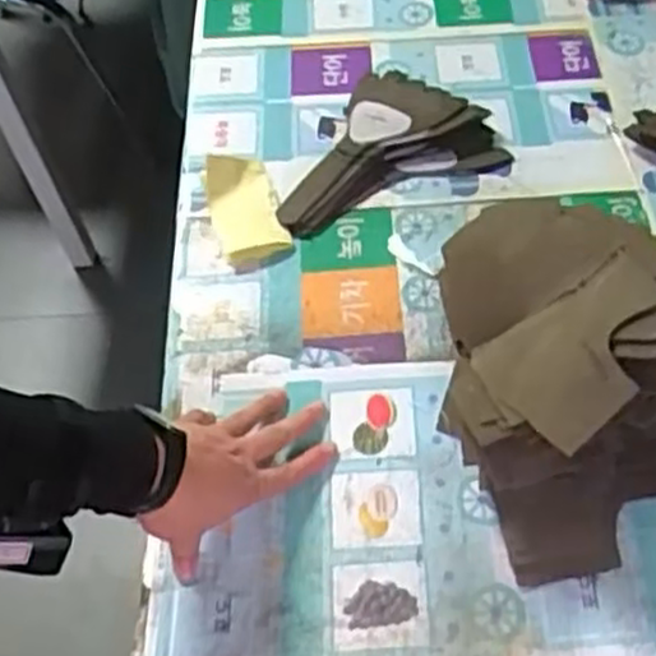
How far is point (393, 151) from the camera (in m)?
0.869
